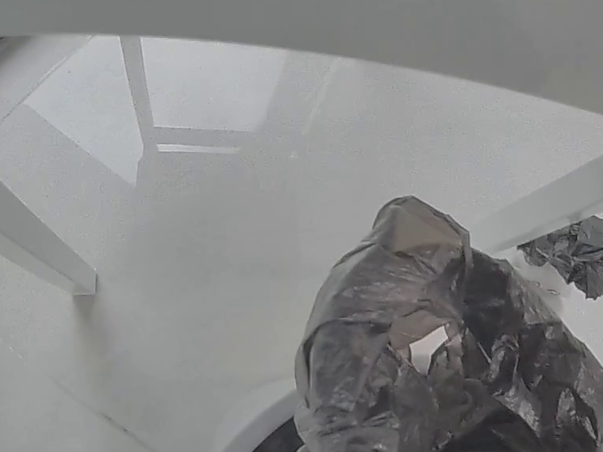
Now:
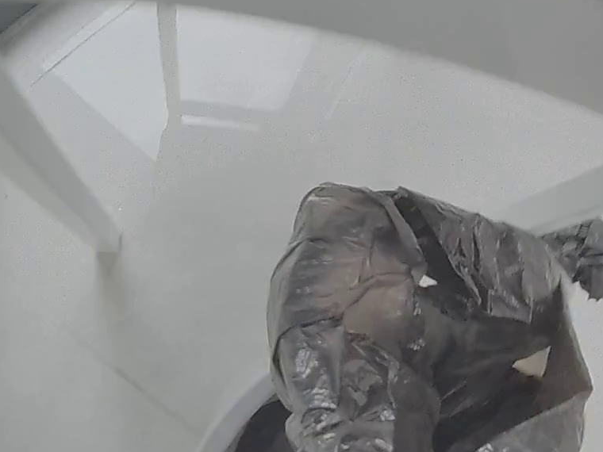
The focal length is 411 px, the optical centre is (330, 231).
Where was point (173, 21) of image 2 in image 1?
[138, 47]
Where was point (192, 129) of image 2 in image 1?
[168, 157]
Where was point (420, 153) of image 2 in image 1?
[401, 164]
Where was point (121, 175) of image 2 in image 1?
[95, 212]
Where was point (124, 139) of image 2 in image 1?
[96, 175]
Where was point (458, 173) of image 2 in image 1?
[443, 181]
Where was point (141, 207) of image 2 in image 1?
[117, 244]
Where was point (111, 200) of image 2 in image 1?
[86, 238]
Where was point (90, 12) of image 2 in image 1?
[52, 45]
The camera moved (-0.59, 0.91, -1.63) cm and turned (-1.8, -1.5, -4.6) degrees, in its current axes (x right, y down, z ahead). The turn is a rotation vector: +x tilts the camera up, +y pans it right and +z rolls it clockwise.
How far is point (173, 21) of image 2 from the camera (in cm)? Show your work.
In image 1: (138, 47)
Lens distortion: too large to triangulate
Depth by eye ~ 46.6 cm
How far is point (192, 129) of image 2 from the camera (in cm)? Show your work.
In image 1: (168, 157)
Lens distortion: too large to triangulate
Depth by eye ~ 44.7 cm
